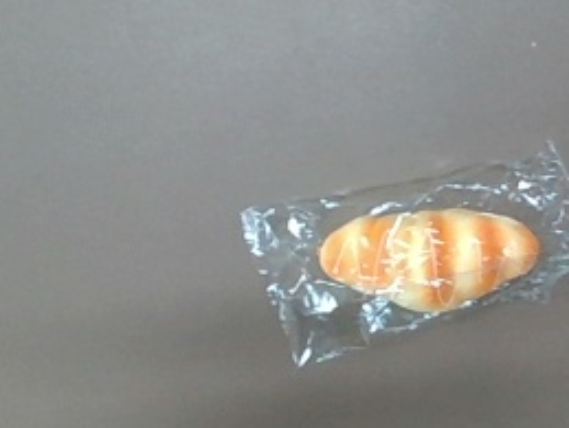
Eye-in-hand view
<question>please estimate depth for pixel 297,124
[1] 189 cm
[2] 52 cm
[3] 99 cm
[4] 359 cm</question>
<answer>2</answer>
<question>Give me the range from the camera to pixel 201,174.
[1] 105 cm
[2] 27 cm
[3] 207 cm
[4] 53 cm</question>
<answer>4</answer>
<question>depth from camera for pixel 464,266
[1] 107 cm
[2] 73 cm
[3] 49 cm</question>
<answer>3</answer>
